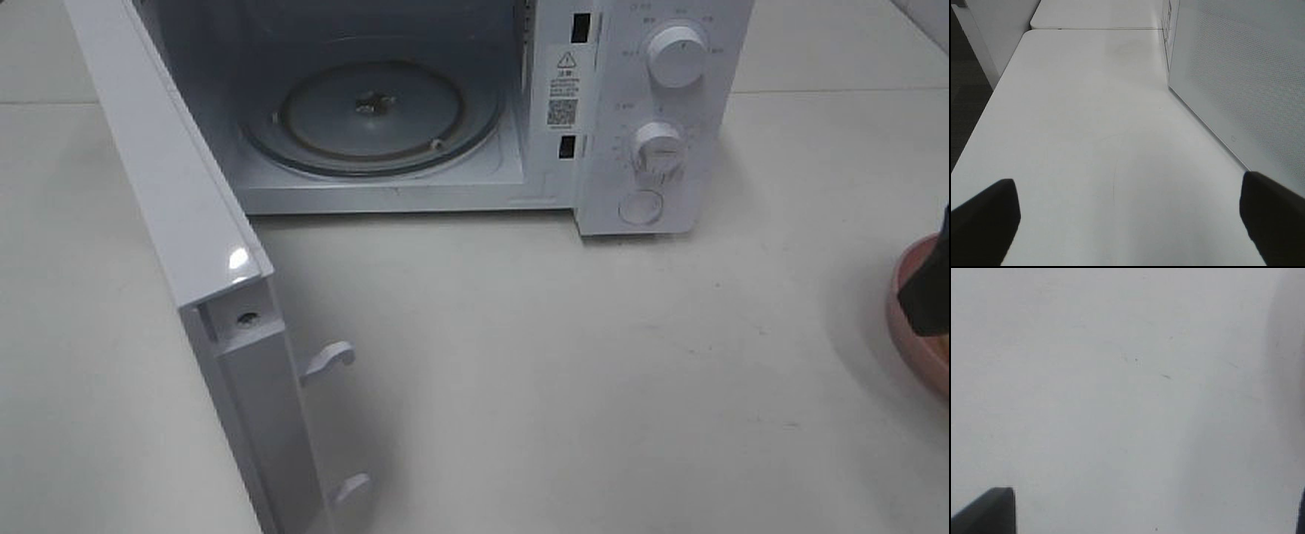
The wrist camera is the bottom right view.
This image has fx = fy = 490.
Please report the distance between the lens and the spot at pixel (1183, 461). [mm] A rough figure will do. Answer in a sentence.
It's roughly 313 mm from the lens.
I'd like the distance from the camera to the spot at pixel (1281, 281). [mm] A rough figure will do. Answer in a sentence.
It's roughly 318 mm from the lens.
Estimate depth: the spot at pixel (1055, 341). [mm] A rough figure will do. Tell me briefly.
324 mm, roughly.
